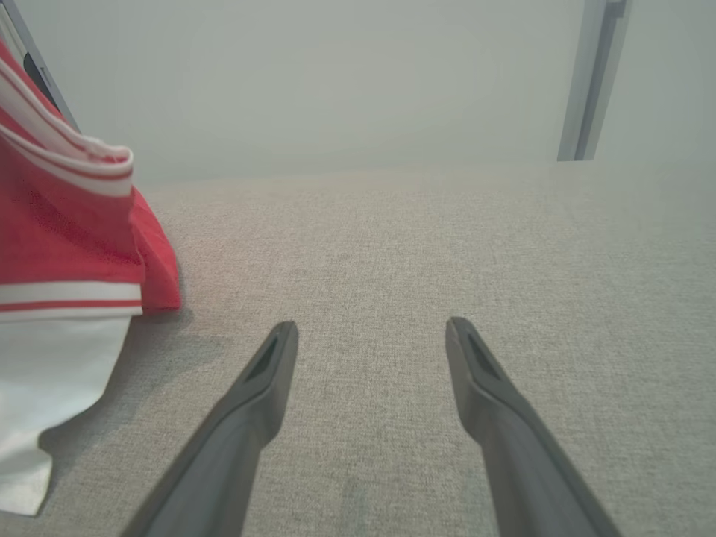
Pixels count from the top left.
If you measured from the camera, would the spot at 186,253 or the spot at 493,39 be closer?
The spot at 186,253
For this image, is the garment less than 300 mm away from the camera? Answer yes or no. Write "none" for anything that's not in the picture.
Yes
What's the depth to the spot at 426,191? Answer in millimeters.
347 mm
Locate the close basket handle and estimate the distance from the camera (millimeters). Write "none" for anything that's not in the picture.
none
